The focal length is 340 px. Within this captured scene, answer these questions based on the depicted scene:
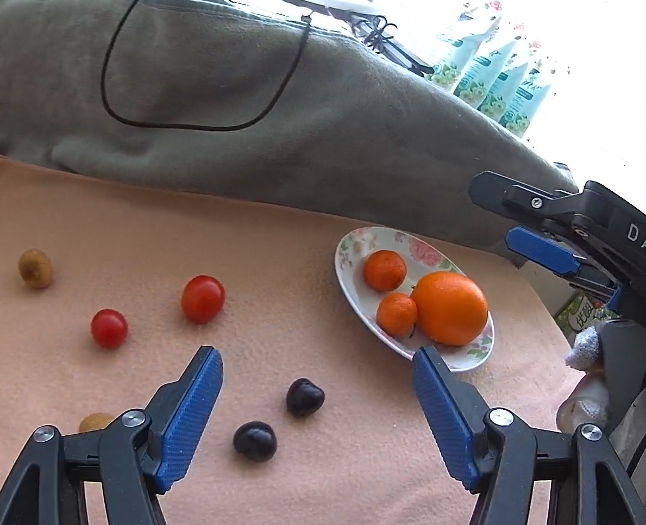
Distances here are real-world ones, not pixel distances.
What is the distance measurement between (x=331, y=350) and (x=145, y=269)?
0.158 metres

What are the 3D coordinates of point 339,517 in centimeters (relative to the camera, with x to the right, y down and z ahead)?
(1.0, 14.7, 15.2)

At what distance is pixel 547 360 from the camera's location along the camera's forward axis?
35.5 cm

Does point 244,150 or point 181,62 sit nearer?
point 181,62

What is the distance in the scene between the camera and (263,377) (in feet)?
0.696

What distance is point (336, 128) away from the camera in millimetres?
284

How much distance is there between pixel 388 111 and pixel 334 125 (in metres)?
0.055

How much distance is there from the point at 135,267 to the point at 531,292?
0.554 metres

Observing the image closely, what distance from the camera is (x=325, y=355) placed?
0.246 meters

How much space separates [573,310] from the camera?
2.259ft

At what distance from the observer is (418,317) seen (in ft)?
0.919

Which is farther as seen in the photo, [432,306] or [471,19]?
[471,19]

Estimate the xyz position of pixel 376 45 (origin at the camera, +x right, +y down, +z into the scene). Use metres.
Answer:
(0.067, -0.266, 0.344)

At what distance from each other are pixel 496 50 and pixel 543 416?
0.550 m

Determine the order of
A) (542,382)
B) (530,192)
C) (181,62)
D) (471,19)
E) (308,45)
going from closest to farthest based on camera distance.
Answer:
1. (530,192)
2. (181,62)
3. (308,45)
4. (542,382)
5. (471,19)

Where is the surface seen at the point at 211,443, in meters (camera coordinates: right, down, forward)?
(-0.064, 0.104, 0.164)

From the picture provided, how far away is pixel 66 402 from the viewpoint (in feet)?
0.454

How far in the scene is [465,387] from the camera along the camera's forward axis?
0.284 feet

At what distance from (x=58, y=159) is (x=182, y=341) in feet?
0.773

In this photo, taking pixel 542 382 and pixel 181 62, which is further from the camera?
pixel 542 382

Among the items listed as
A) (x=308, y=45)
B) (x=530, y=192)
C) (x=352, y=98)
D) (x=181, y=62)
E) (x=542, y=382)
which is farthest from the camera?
(x=542, y=382)

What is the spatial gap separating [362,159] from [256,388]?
0.230 m

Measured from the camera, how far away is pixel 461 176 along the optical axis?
14.45 inches
